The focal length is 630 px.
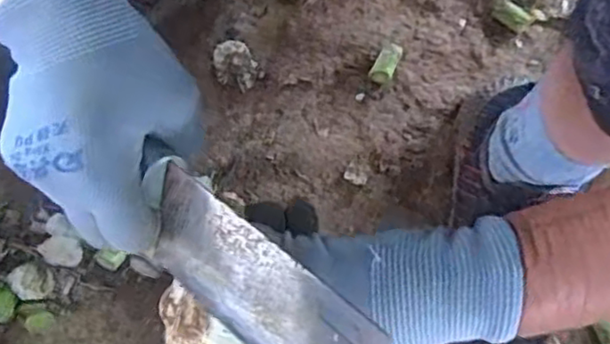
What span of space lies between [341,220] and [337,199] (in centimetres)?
1.8

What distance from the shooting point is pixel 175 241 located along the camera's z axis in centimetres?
27.1

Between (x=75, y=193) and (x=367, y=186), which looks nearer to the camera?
(x=75, y=193)

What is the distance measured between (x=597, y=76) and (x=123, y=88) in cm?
20.6

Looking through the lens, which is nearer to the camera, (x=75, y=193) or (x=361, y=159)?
(x=75, y=193)

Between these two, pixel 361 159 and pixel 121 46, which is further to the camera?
pixel 361 159

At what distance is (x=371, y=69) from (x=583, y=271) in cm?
32.7

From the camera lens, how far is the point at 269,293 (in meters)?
0.23

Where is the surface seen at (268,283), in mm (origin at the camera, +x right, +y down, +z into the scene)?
(-14, 42, 233)

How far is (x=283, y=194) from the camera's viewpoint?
513 mm

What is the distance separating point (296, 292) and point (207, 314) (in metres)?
0.06

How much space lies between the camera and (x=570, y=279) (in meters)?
0.25

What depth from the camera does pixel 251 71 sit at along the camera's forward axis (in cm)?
53.2

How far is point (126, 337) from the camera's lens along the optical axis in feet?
1.48

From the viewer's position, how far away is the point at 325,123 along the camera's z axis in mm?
536

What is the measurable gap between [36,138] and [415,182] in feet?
1.13

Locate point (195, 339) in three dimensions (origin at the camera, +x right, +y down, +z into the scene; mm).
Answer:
(-48, 72, 262)

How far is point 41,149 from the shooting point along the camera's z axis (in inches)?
9.86

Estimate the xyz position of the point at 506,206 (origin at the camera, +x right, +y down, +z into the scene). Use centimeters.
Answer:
(12.8, 2.6, 45.1)

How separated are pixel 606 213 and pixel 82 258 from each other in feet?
1.12

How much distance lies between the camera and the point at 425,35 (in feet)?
1.90
